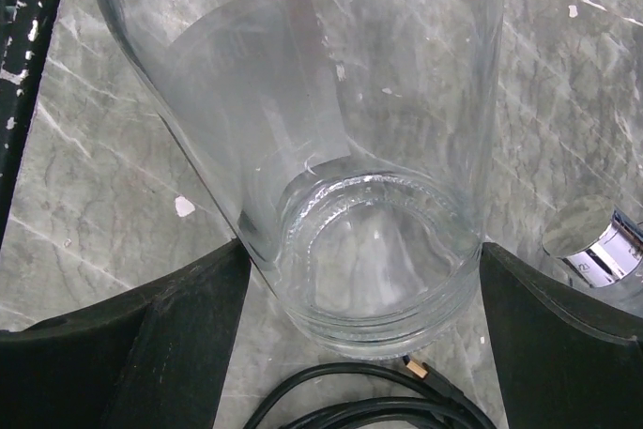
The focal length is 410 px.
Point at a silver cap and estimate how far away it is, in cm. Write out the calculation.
Pixel: (593, 237)
Edges: (561, 210), (628, 272)
Size in pixels = sqrt((628 - 561)^2 + (272 - 210)^2) = 91 px
True size ≈ 3.5 cm
Distance = focal length * true size / size in pixels = 410 * 3.5 / 91 = 15.8 cm
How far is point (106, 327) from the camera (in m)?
0.07
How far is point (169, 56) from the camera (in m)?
0.19
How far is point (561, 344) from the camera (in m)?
0.08
